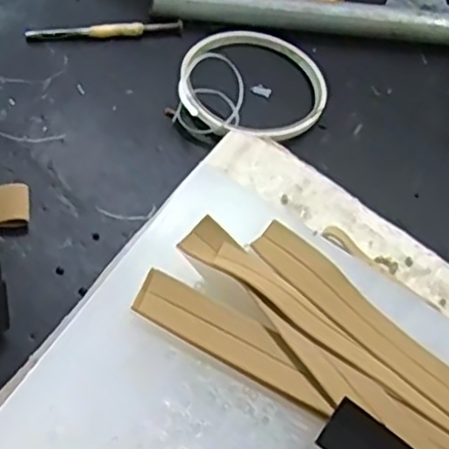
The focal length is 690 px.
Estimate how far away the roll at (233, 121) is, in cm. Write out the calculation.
Edges: (176, 88), (327, 88)
True size ~ 8.7 cm
Size in the image = 327 - 176 = 151 px
Distance from the camera = focal length * true size / size in the image = 690 * 8.7 / 151 = 39.8 cm
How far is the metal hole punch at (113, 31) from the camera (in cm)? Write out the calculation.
Edges: (24, 36), (182, 27)
True size ~ 9.5 cm
Size in the image = sqrt((182 - 24)**2 + (36 - 27)**2) = 158 px
Distance from the camera = focal length * true size / size in the image = 690 * 9.5 / 158 = 41.5 cm
